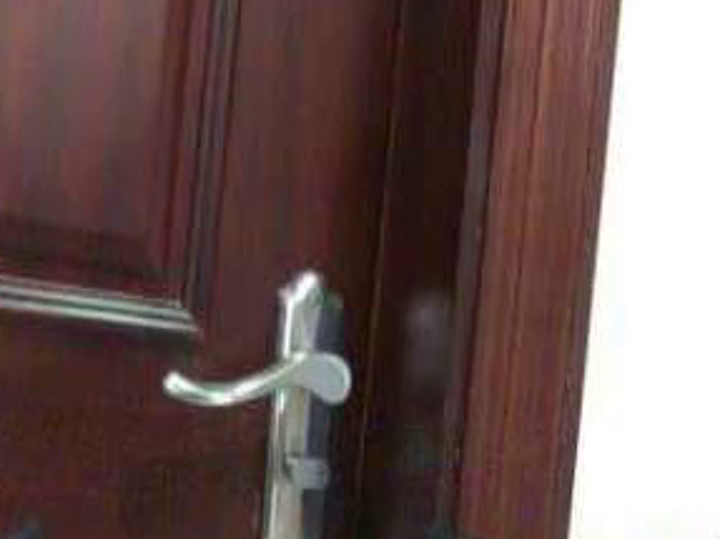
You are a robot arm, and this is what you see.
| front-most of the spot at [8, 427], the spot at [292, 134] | The spot at [8, 427]. |
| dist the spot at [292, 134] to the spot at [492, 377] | 7.0 in. |
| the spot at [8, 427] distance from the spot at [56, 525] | 2.2 in. |
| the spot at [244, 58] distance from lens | 21.2 in. |
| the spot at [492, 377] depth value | 19.3 in. |
